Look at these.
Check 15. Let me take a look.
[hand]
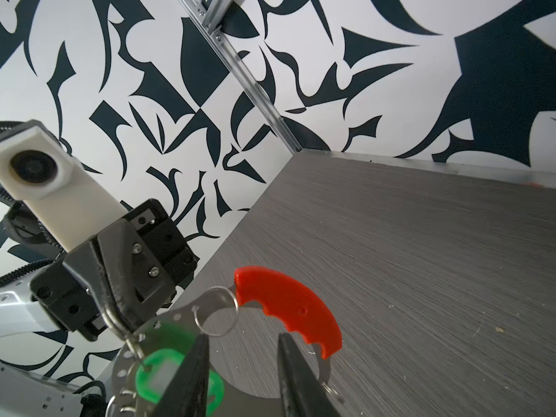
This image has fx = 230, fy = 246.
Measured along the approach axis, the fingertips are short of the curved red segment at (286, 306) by 2.3 centimetres.
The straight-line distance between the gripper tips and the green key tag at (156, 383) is 4.5 centimetres.
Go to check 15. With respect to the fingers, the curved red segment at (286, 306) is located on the right.
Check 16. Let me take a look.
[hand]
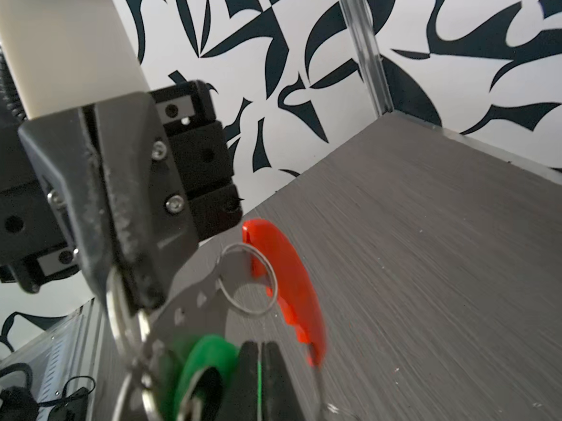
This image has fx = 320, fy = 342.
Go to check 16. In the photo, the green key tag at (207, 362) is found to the left of the gripper.
